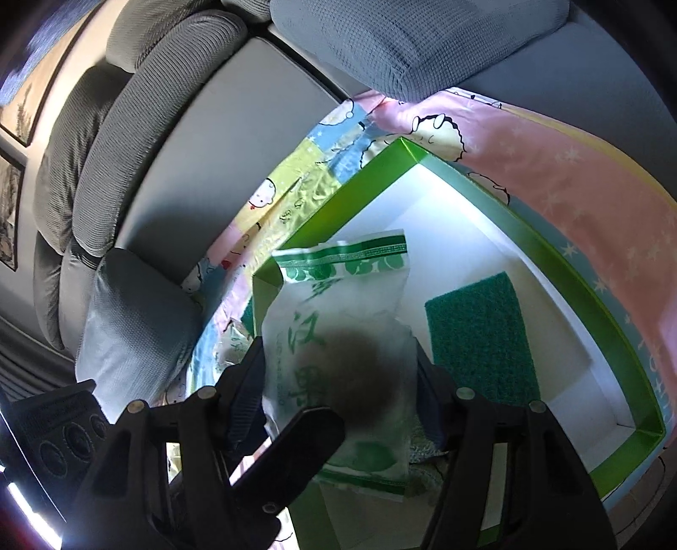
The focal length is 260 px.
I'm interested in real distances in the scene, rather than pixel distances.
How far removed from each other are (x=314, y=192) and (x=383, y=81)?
0.21 metres

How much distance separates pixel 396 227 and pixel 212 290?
1.685ft

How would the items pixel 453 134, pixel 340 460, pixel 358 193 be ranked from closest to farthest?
pixel 340 460, pixel 358 193, pixel 453 134

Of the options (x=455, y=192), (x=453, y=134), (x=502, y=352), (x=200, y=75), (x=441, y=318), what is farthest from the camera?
(x=200, y=75)

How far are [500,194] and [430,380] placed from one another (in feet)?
0.65

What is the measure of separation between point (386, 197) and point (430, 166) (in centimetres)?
5.6

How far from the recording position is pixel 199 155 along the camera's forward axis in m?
0.47

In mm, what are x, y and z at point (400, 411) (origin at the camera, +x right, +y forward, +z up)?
(23, 87, -51)

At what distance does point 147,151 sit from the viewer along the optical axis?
16.19 inches

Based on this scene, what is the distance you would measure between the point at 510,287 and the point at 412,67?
1.064 feet

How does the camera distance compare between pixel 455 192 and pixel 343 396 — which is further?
pixel 455 192

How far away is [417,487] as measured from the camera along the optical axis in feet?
0.36

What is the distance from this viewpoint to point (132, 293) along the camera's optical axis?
0.46 metres

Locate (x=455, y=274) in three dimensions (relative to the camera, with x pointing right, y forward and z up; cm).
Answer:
(9.1, 19.0, 0.1)

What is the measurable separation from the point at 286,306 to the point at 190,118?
1.838 feet

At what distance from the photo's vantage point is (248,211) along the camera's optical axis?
0.53 metres

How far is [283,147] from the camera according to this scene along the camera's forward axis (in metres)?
0.49

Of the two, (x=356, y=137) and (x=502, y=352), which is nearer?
(x=502, y=352)

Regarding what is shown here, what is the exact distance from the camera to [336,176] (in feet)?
1.28

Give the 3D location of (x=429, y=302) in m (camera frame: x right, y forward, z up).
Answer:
(0.061, 0.166, -0.018)

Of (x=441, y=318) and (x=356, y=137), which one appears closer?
(x=441, y=318)

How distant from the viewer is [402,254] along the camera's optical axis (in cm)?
10.8

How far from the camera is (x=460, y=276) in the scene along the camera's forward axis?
0.609 feet
